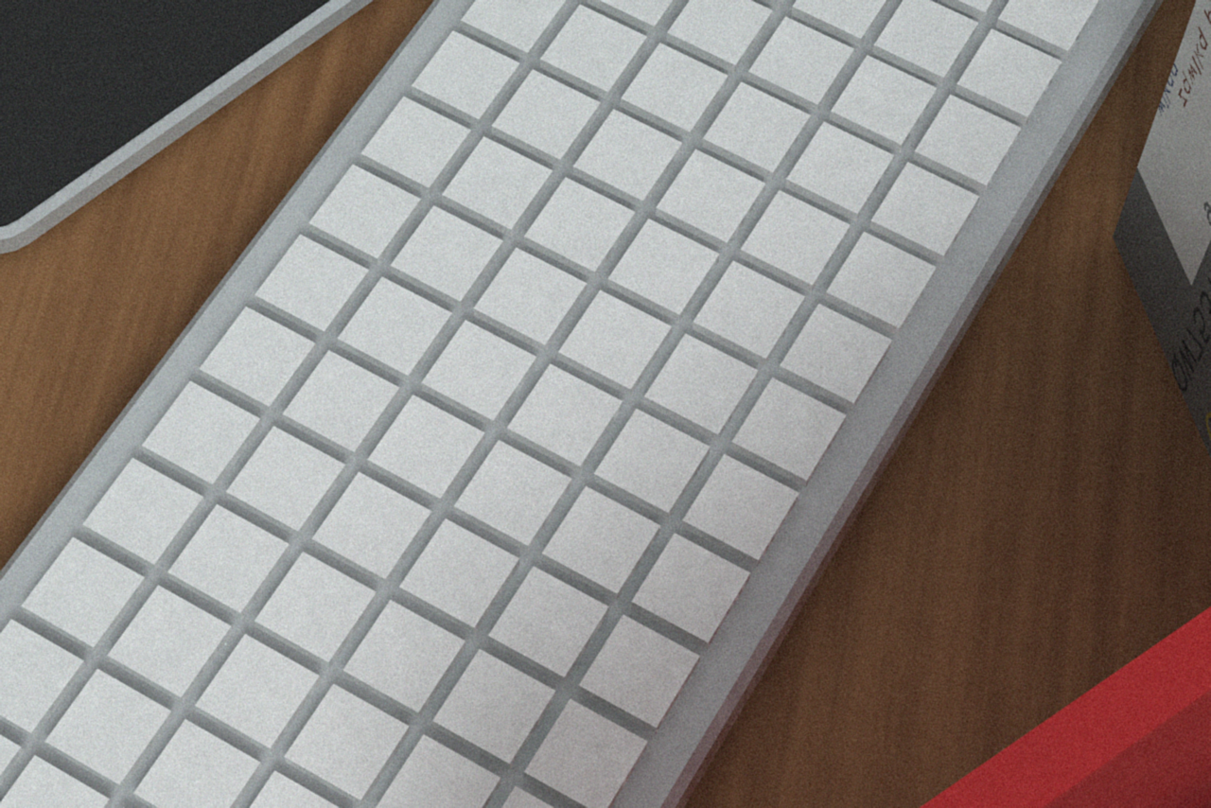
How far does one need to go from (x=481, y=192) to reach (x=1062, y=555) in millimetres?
134

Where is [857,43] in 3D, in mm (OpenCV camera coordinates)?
(52, -74, 537)

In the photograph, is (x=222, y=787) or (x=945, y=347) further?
(x=945, y=347)

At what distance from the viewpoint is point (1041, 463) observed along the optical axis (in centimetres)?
50.9

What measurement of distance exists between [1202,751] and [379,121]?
21.9 centimetres

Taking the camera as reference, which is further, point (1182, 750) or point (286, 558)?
point (286, 558)

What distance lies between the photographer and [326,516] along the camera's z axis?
48.6 cm

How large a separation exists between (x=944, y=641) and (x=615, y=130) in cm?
12.2

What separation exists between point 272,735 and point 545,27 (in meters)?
0.161

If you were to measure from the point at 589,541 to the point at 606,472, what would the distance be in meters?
0.015

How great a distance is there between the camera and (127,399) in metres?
0.512

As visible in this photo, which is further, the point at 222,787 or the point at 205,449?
the point at 205,449

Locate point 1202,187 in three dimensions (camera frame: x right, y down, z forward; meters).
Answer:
(0.110, -0.040, 0.480)

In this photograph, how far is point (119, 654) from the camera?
18.45 inches

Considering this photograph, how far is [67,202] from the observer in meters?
0.526

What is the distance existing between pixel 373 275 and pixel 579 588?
0.256 feet

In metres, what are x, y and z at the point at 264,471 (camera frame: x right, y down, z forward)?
(-0.064, 0.013, 0.486)

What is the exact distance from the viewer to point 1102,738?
1.163ft

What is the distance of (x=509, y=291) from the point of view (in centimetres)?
50.5

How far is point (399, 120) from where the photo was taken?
0.524m

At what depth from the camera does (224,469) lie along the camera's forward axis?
487 mm

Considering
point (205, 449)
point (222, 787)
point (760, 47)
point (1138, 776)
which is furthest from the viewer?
point (760, 47)

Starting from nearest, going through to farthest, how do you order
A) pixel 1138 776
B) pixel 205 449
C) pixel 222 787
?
1. pixel 1138 776
2. pixel 222 787
3. pixel 205 449
